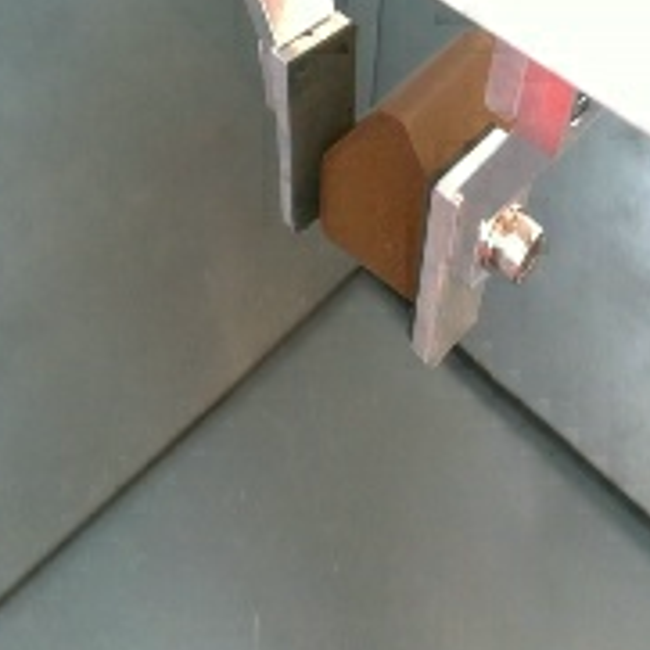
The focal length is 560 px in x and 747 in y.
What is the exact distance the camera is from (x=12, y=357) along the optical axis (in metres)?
0.268

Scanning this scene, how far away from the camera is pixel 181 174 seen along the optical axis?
31.4cm

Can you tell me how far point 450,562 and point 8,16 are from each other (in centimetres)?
29.3

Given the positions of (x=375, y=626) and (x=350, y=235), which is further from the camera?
(x=375, y=626)

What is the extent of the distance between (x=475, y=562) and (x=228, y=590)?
0.420ft

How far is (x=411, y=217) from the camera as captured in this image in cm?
13.1

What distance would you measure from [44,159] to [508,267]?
0.804 feet

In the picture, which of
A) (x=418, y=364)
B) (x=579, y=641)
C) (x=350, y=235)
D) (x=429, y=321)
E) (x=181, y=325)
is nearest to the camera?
(x=429, y=321)

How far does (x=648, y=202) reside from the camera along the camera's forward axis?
1.000 feet

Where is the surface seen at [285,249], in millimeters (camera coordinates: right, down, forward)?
(-24, -34, 351)

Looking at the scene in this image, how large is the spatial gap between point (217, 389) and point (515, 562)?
17.9cm

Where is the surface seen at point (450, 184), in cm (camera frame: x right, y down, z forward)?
(2.4, -2.0, 11.0)

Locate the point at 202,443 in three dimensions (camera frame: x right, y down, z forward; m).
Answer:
(-0.069, 0.051, 0.318)

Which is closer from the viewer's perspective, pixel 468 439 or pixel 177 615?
pixel 177 615

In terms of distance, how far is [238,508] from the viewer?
0.299 m

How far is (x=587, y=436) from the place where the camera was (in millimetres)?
308

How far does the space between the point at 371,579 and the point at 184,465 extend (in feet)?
0.371

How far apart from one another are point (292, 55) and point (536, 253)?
0.064 metres

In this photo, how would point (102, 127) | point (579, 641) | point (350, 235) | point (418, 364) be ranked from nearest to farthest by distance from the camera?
point (350, 235) < point (579, 641) < point (102, 127) < point (418, 364)

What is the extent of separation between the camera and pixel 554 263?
32.5 centimetres

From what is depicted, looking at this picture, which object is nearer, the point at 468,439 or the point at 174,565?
the point at 174,565

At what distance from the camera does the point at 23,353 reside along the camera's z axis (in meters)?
0.270

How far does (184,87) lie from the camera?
31.6 centimetres
